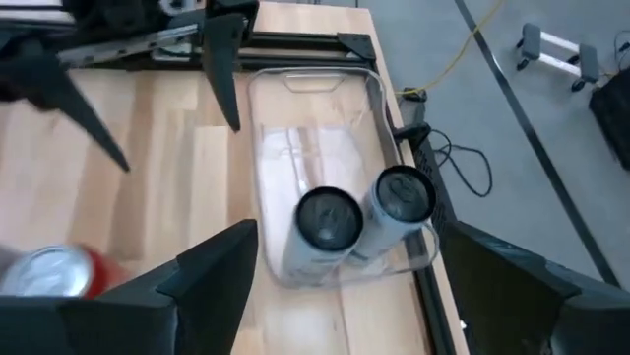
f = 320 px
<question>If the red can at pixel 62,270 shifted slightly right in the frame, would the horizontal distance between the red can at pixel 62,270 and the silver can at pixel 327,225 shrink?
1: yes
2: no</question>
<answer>1</answer>
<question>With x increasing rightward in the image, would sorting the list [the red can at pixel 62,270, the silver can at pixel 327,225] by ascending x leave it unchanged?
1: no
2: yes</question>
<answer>2</answer>
